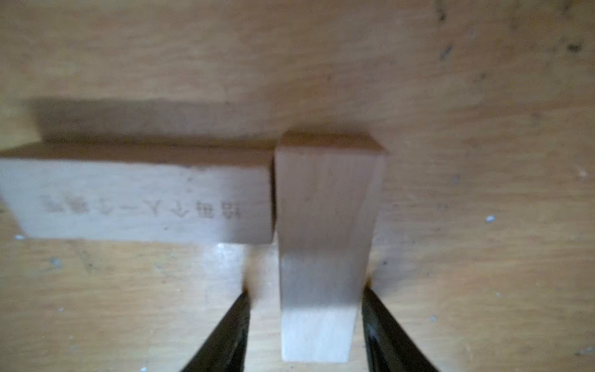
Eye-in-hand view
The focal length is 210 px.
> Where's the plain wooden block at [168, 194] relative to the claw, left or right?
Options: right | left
left
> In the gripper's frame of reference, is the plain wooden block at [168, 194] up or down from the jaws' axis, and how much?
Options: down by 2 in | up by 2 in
up by 2 in
